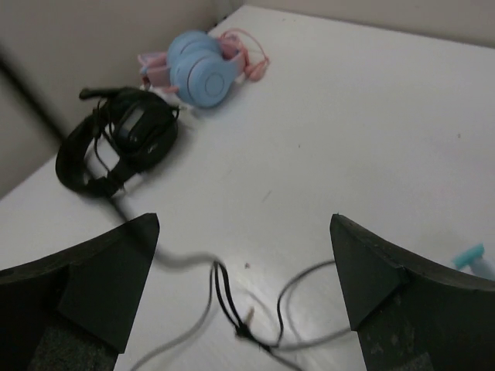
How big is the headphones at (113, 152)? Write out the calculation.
Actual size ~ 15.7 cm
Edge pixels: (97, 196), (138, 89)
Size in pixels = sqrt((138 - 97)**2 + (196 - 89)**2) = 115 px
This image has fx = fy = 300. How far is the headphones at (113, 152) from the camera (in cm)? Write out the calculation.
Distance = focal length * actual size / size in pixels = 300 * 15.7 / 115 = 41.0 cm
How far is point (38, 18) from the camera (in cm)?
46.6
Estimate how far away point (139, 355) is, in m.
0.279
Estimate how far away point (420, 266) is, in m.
0.084
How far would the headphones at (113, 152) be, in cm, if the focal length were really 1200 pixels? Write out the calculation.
Distance = focal length * actual size / size in pixels = 1200 * 15.7 / 115 = 163.8 cm
